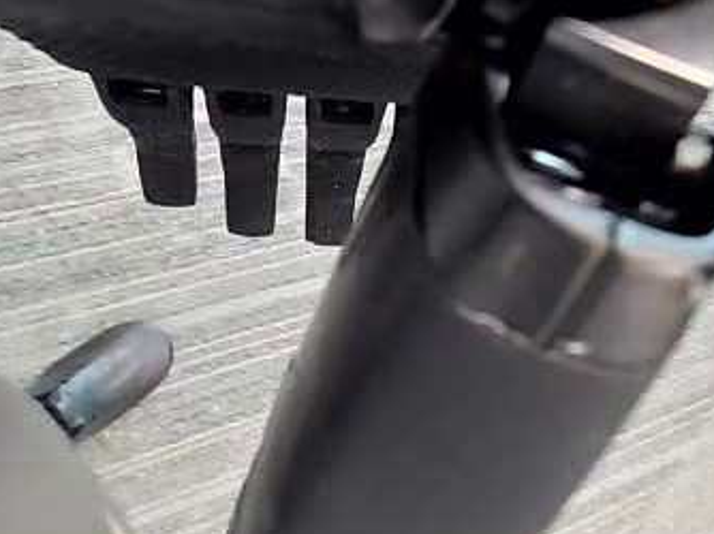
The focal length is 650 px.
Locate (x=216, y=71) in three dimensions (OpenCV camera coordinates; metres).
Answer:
(-0.019, -0.026, 0.088)

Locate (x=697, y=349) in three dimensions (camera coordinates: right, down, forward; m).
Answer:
(0.420, 0.101, 0.808)

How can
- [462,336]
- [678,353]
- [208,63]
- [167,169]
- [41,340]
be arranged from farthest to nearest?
[678,353]
[41,340]
[167,169]
[208,63]
[462,336]

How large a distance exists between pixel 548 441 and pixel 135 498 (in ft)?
1.982

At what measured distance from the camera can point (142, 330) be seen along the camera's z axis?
1.950ft

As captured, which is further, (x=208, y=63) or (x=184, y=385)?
(x=184, y=385)

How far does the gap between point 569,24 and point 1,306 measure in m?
0.609

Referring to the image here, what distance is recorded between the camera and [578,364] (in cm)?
6.2

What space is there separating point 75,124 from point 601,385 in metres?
0.613

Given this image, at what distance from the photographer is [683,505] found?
31.23 inches

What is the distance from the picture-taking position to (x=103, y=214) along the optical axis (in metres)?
0.596

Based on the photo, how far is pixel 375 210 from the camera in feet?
0.230

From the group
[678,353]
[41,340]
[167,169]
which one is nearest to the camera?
[167,169]

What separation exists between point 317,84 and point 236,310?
0.558m

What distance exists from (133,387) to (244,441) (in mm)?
121

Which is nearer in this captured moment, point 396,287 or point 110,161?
point 396,287

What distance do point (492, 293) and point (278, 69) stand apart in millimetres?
44

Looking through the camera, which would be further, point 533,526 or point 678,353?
point 678,353

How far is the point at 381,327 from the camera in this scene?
6.7 centimetres

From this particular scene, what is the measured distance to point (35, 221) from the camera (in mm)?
578

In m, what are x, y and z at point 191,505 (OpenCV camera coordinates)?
(-0.153, 0.220, 0.613)

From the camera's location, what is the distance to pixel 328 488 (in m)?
0.076

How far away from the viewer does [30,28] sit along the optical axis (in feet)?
0.230
